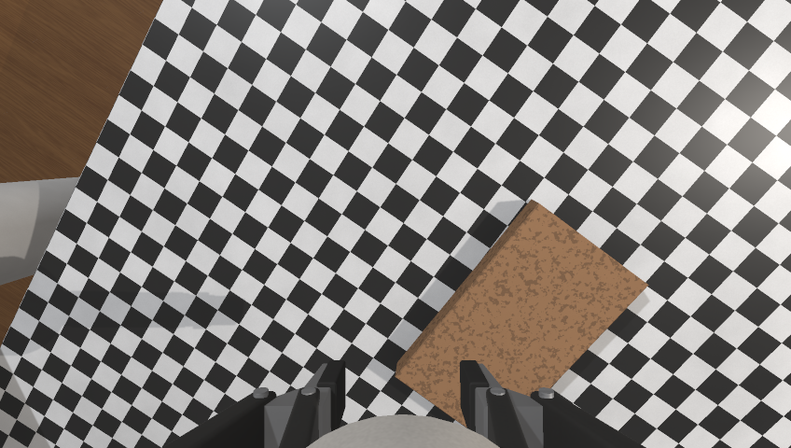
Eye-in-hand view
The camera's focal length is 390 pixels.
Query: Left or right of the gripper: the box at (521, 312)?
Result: right
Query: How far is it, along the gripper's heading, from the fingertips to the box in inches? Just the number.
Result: 3.8
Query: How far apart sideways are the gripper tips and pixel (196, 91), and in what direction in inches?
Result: 5.5 to the left
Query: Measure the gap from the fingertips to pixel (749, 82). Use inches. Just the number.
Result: 10.5
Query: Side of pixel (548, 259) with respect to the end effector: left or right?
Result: right
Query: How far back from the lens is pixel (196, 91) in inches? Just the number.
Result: 10.4
